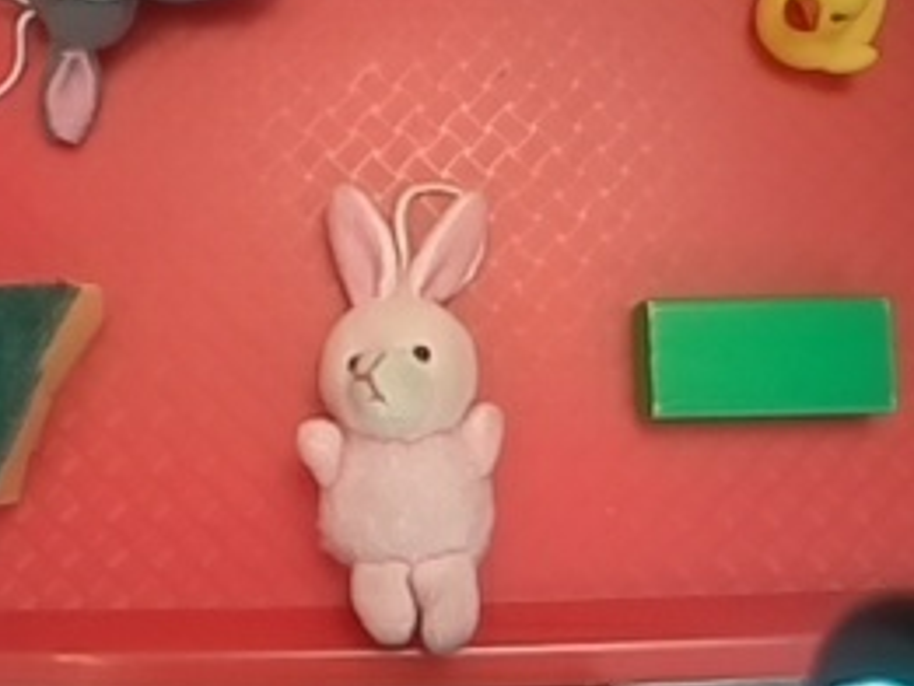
From the image, the width of the green block located at (723, 358) is estimated at 1 inch.
The estimated depth of the green block located at (723, 358) from the camera is 11 inches.
